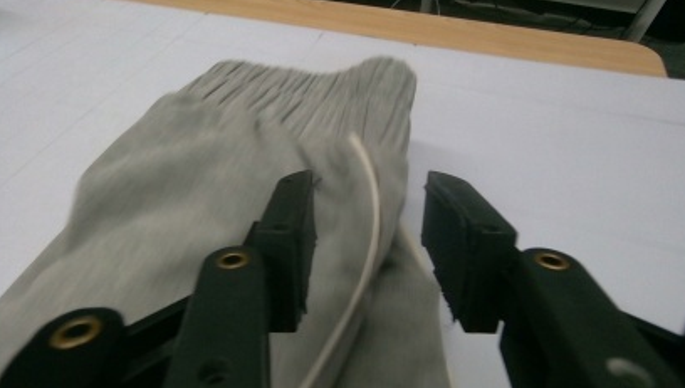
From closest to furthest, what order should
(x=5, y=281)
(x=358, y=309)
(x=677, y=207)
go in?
(x=358, y=309), (x=5, y=281), (x=677, y=207)

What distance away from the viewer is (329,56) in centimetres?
29.1

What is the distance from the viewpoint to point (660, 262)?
17.6cm

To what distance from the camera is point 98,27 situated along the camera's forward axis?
1.083ft

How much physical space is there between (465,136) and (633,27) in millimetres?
1464

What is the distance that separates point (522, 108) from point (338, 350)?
0.683ft

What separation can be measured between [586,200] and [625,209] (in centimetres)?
1.9

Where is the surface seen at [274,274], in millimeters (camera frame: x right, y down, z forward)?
(-14, 16, 74)

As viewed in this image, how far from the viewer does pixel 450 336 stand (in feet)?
0.50

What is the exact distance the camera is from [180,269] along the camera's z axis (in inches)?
5.38

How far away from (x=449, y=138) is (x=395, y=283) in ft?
0.36

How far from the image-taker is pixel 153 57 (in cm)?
29.4

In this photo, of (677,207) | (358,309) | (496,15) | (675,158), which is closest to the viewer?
(358,309)

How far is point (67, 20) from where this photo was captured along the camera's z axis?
0.34 m

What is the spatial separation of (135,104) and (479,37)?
11.82 inches

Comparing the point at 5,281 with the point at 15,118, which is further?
the point at 15,118

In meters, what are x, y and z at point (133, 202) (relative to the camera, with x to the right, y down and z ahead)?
(-0.095, 0.004, 0.164)

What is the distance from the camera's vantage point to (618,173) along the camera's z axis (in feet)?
0.69

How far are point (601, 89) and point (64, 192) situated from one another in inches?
14.05

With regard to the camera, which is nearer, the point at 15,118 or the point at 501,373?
the point at 501,373

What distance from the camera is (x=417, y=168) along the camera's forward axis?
0.21 meters

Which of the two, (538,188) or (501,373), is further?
(538,188)

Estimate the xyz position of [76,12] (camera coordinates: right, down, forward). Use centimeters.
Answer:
(-25.9, -17.6, 34.9)
